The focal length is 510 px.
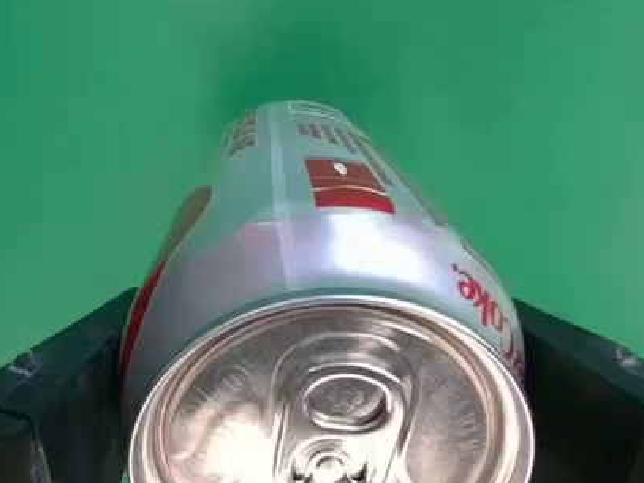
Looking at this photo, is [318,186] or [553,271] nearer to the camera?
[318,186]

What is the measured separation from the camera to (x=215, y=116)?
0.699 ft

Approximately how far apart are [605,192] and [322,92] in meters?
0.134

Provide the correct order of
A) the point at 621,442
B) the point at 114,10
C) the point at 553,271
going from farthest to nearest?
the point at 553,271 → the point at 114,10 → the point at 621,442

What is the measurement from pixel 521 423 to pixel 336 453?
0.030 meters

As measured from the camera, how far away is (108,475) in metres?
0.079

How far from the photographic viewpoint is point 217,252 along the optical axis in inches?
3.23

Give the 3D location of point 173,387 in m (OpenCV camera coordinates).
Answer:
(-0.022, 0.022, 0.076)

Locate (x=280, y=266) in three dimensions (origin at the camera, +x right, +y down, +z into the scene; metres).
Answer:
(-0.006, 0.004, 0.078)

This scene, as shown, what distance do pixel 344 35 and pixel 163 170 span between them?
0.310 feet

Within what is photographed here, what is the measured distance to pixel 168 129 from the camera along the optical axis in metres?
0.214

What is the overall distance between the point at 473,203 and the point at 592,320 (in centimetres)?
8.7

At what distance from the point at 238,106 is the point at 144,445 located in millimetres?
163

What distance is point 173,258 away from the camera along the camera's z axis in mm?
86

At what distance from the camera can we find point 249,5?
19.9 centimetres

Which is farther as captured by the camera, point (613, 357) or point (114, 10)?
point (114, 10)

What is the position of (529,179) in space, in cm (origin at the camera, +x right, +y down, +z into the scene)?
(9.0, -2.7, 23.6)

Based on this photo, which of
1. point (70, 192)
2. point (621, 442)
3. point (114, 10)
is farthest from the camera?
point (70, 192)

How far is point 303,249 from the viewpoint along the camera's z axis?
8.0 centimetres

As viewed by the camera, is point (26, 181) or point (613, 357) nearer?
point (613, 357)

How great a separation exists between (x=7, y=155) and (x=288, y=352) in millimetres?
197

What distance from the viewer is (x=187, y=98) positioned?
21.0 centimetres

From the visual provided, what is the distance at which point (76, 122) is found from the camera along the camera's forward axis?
21.0 cm
